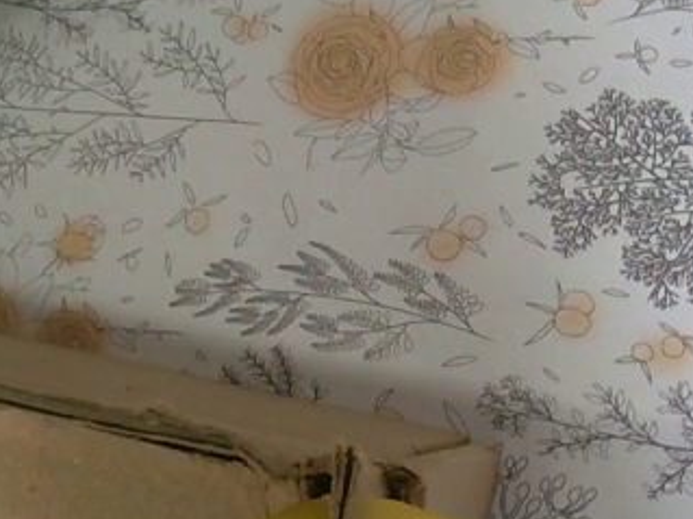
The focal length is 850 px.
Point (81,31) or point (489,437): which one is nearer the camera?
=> Point (489,437) is nearer.
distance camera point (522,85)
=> I'd estimate 0.289m.
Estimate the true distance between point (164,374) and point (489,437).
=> 0.110m or so.
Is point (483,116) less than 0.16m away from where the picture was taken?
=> no
